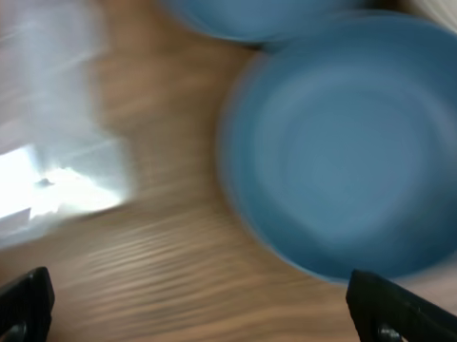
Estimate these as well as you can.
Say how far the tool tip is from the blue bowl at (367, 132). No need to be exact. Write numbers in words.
Twenty-three centimetres.
